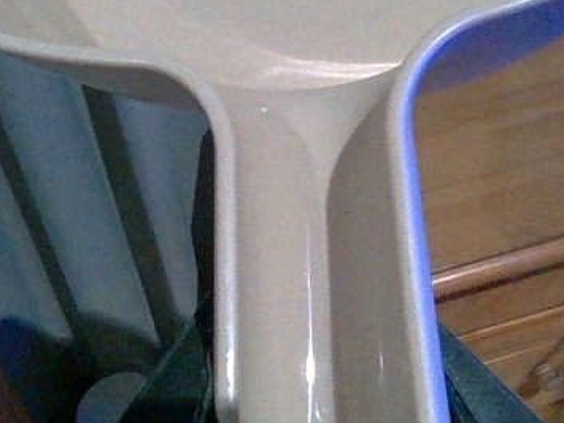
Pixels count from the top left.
[request] What depth does the camera see the point at (x=126, y=174) at? Give it in mm. Format: JSON
[reply] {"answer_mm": 808}
[request] Work out how far the point at (x=3, y=263) is from the camera's viewpoint. Give it in mm. Format: JSON
[reply] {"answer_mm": 866}
[request] Tell me if the point at (x=329, y=401) is nearer to the camera than 59 mm. Format: JSON
[reply] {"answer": false}
